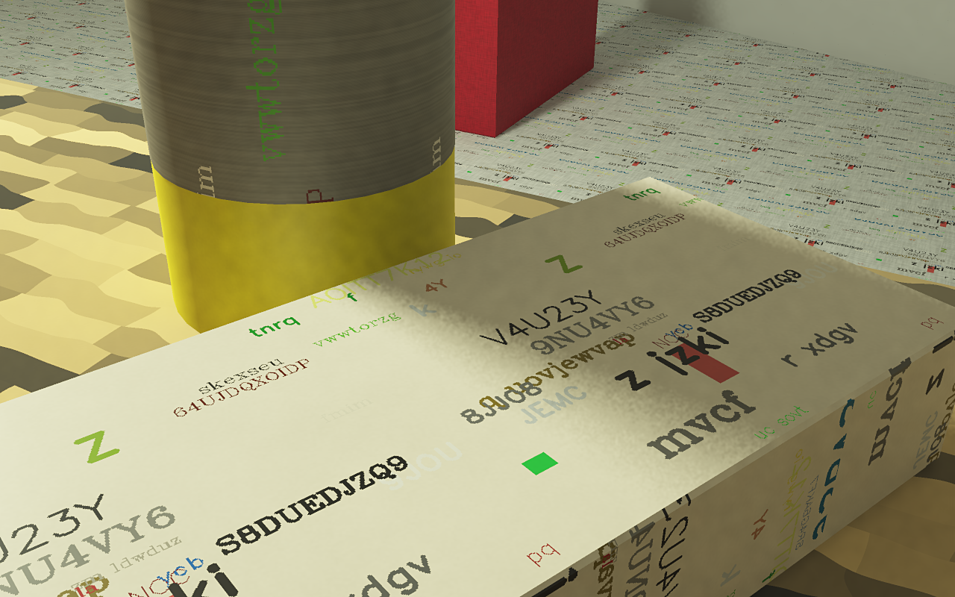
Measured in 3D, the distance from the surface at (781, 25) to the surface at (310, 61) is 283.9 cm.
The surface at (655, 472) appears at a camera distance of 15.3 cm.
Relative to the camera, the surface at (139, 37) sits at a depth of 22.0 cm.
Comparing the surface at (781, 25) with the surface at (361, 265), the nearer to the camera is the surface at (361, 265).
